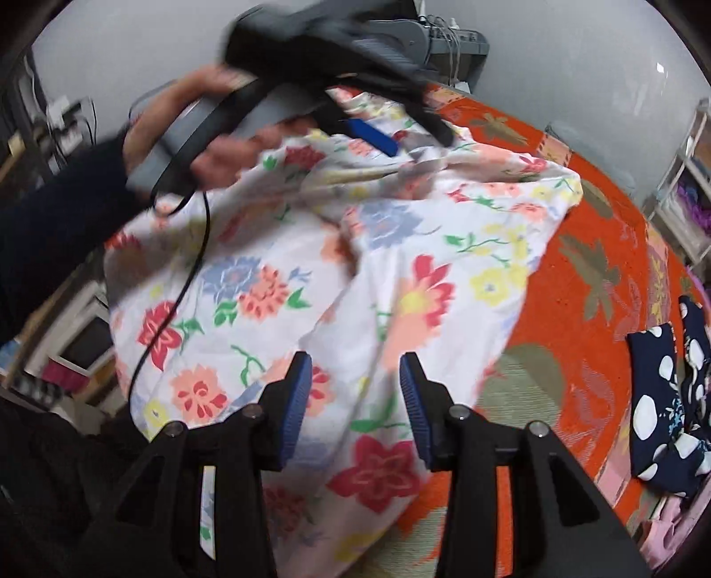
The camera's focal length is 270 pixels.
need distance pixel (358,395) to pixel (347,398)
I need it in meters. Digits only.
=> 0.007
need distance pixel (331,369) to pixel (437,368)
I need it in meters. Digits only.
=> 0.065
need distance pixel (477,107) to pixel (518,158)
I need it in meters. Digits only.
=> 0.247
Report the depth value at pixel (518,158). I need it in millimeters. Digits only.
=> 242
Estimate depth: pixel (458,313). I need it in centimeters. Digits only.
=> 17.1
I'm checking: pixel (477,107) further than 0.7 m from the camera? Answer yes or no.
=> No.
